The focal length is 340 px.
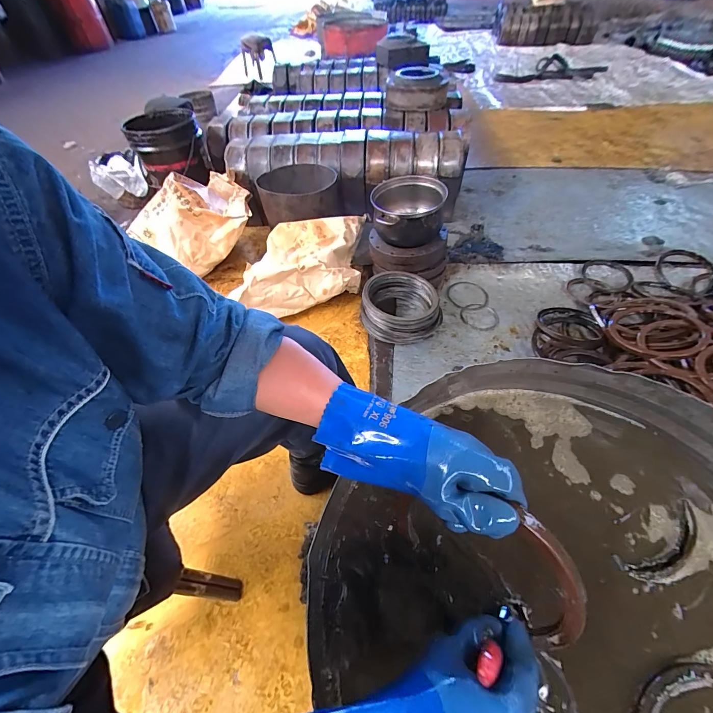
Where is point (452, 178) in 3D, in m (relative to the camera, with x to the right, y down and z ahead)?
(0.376, -0.693, 1.297)

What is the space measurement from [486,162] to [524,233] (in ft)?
2.837

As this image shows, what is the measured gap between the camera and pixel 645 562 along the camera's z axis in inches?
15.67

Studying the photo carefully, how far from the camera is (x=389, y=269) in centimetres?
103.2

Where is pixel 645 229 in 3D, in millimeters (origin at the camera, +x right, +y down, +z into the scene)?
(1257, -551, 1438)

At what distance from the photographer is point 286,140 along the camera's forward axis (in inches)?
56.65

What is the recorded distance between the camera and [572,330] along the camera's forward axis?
102.9cm

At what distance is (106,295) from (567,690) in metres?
0.538

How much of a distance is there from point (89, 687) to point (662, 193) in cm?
250.1

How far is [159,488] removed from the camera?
1.376ft

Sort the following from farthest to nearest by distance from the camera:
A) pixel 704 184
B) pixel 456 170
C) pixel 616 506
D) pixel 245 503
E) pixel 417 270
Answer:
1. pixel 704 184
2. pixel 456 170
3. pixel 417 270
4. pixel 245 503
5. pixel 616 506

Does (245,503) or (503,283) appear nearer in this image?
(245,503)

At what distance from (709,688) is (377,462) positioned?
1.317ft

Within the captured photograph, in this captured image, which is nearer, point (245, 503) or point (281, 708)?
point (281, 708)

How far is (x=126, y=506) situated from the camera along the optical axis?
27.6 cm

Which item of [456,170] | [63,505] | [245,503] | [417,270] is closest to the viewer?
[63,505]

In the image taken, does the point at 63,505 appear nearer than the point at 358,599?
Yes

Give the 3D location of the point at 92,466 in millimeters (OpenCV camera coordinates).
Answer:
(-189, 78, 245)

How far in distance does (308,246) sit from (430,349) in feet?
1.613

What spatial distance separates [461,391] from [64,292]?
0.478 m

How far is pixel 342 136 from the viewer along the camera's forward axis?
138.1 cm

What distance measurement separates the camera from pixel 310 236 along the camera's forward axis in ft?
3.482

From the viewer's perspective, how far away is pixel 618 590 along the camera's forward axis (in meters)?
0.384
